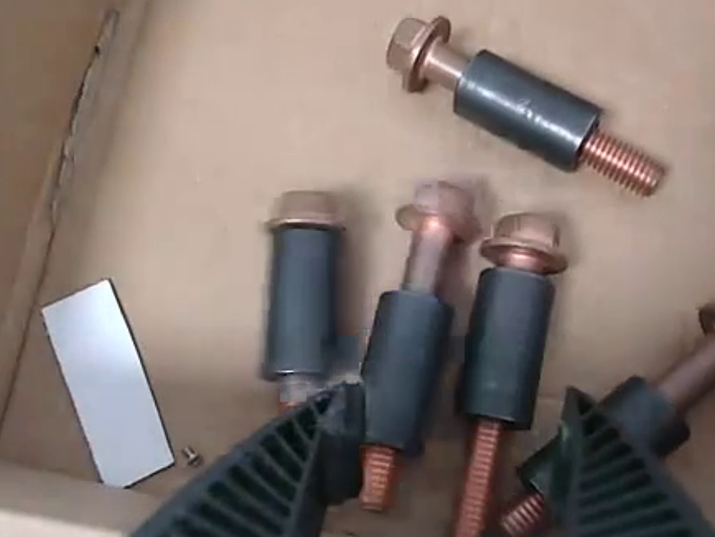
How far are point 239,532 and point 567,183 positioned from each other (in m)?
0.13

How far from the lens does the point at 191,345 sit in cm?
18.8

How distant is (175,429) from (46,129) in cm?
8.1

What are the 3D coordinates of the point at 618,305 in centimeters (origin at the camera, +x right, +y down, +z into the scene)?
(6.4, 0.9, 17.9)

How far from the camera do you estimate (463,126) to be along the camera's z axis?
196 mm

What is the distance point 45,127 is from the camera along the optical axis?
0.632ft

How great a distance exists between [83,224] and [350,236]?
69 mm

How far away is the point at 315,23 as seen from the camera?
209mm

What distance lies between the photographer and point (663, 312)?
6.98 inches

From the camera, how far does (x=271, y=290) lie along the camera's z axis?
0.596 feet

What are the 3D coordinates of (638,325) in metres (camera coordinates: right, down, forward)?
(0.068, 0.014, 0.177)

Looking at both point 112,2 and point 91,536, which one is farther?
point 112,2

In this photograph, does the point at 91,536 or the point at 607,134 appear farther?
the point at 607,134

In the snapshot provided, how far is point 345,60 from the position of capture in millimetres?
205

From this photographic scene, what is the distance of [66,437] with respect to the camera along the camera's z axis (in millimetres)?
186

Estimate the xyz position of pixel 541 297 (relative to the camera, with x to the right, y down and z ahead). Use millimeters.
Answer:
(42, 7, 171)

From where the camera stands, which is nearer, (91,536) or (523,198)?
(91,536)

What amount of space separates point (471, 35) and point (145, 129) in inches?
3.60

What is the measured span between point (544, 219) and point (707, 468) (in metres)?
0.07

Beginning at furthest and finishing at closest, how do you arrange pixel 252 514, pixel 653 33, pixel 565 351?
pixel 653 33, pixel 565 351, pixel 252 514

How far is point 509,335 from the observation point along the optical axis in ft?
0.55

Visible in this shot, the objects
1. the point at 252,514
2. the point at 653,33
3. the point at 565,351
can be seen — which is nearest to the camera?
the point at 252,514

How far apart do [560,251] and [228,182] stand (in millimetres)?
87
